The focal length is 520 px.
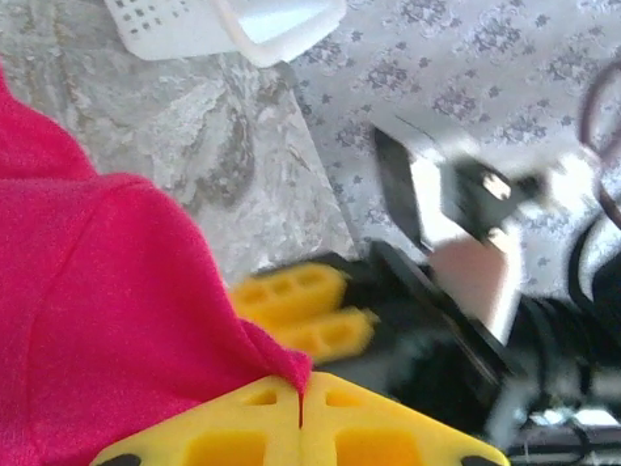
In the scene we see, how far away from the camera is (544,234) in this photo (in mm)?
649

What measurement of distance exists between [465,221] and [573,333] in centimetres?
8.2

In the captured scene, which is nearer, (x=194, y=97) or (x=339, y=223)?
(x=194, y=97)

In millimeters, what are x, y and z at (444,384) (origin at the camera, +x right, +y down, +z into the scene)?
(46, 51, 179)

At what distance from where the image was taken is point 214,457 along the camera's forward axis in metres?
0.073

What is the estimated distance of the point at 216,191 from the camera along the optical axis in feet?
1.390

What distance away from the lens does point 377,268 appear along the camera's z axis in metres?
0.213

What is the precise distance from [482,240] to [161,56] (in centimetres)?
27.2

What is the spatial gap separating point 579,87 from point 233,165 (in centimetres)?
39.1

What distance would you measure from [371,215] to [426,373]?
0.540 metres

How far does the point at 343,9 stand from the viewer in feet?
1.578

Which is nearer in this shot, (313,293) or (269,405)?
(269,405)

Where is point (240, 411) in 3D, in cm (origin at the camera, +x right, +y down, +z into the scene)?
(-1.0, 2.6, 7.6)

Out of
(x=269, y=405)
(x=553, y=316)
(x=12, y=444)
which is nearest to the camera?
(x=269, y=405)

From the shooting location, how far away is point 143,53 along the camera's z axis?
1.157 ft

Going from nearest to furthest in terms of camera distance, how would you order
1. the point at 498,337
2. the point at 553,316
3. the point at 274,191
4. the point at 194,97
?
the point at 498,337 → the point at 553,316 → the point at 194,97 → the point at 274,191

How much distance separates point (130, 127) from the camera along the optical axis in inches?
13.65

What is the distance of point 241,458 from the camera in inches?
2.88

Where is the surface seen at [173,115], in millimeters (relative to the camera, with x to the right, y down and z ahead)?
(-106, -91, 391)

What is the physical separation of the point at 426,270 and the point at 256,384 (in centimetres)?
13.1

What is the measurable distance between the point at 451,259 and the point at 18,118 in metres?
0.192

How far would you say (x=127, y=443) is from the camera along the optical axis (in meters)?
0.067

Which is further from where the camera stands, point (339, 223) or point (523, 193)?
point (339, 223)
